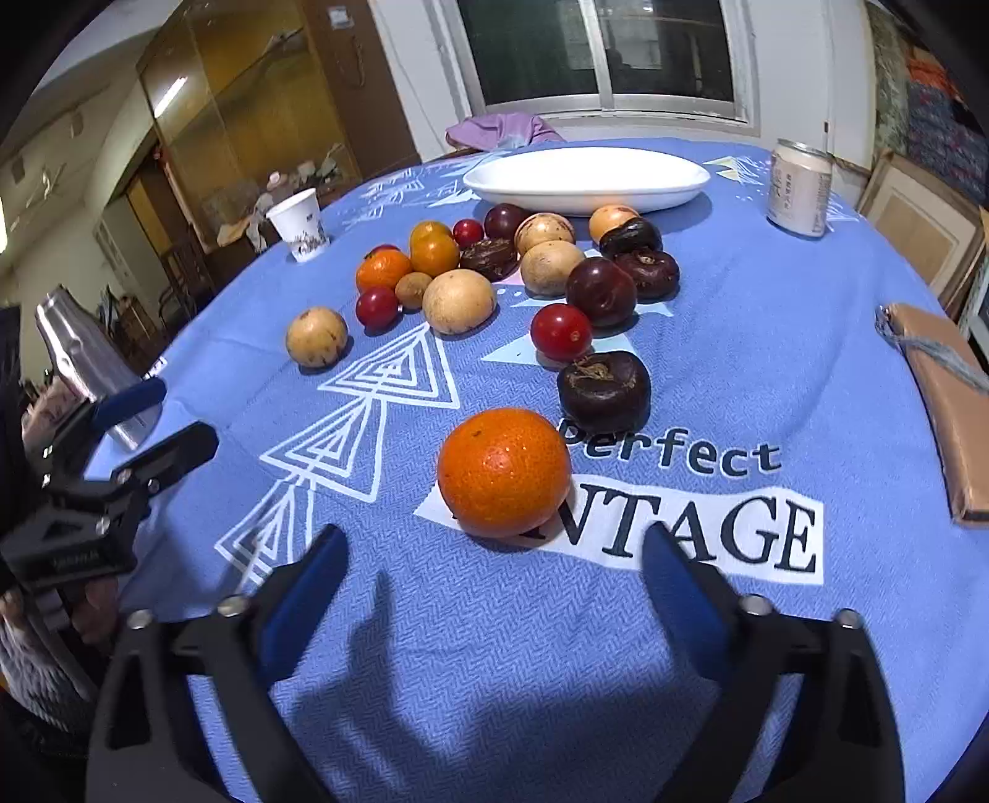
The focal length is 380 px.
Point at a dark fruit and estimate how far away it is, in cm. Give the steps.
Pixel: (606, 391)
Opposite edges: (559, 394), (650, 390)
Size in pixels = sqrt((650 - 559)**2 + (394 - 390)**2) = 91 px
Physical size ~ 3.8 cm
Depth = focal length * physical size / size in pixels = 380 * 3.8 / 91 = 15.9 cm
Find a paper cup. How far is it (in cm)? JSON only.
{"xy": [297, 221], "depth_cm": 38.2}
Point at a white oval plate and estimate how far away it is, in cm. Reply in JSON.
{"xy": [561, 180], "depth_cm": 38.5}
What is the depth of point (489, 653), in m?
0.109
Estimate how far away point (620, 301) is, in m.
0.185
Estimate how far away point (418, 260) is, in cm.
25.9
